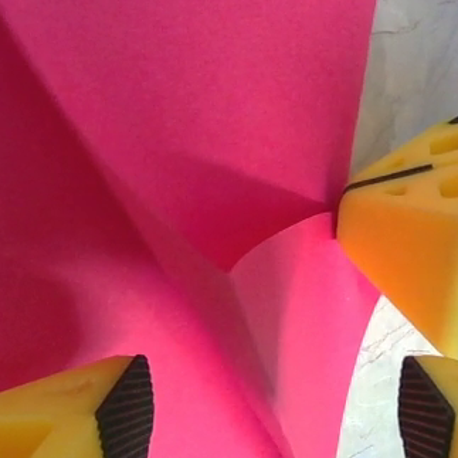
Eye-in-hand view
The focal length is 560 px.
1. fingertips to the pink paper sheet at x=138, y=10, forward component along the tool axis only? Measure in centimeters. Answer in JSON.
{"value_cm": 2.5}
